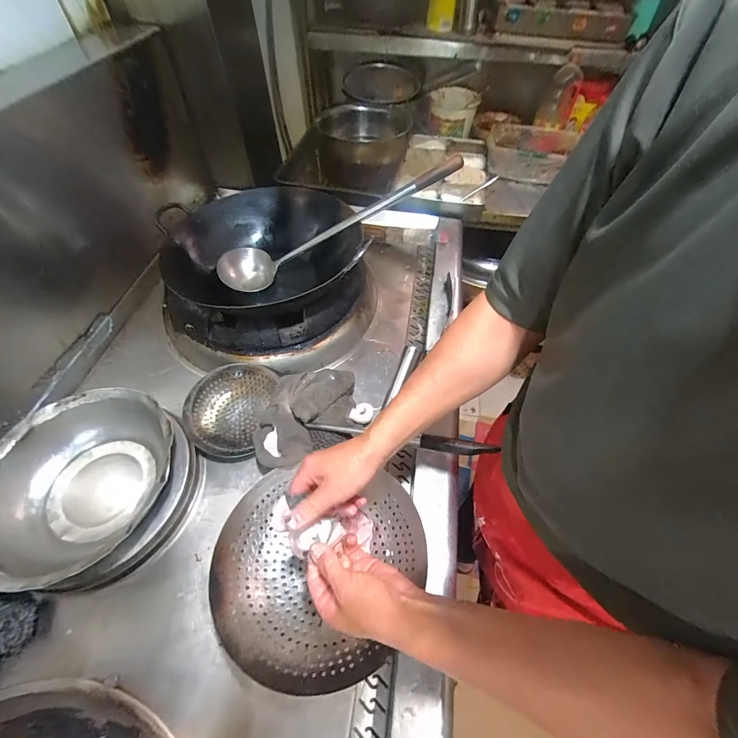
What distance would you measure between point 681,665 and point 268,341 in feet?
2.277

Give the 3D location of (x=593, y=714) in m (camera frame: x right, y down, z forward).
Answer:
(0.165, 0.254, 0.255)

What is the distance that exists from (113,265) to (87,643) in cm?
84.8

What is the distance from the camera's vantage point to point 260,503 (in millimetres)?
570

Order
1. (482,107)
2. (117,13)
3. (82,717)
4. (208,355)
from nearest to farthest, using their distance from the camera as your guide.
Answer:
(82,717) → (208,355) → (117,13) → (482,107)

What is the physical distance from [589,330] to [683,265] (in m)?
0.072

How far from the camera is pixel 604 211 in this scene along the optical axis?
0.784 ft

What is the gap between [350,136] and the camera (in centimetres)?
131.2

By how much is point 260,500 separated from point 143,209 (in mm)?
801

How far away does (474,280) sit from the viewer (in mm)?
1474

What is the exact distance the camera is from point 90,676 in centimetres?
48.3

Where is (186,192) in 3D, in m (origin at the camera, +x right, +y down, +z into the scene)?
(-0.518, -0.503, 0.986)

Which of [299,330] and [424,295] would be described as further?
[424,295]

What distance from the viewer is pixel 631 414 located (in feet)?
0.762

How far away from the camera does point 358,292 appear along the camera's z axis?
2.691ft

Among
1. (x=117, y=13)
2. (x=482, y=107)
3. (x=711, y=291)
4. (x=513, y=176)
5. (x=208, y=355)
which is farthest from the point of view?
(x=482, y=107)

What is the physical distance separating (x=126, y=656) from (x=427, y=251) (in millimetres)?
1078

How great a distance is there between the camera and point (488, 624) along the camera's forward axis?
326 mm

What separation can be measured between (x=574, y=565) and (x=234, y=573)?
442 mm

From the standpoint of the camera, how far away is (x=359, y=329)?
82.5 centimetres

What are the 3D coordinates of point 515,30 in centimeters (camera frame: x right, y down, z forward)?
(48.2, -111.7, 114.3)

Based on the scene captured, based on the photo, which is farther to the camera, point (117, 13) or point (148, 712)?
point (117, 13)

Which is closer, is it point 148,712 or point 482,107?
point 148,712
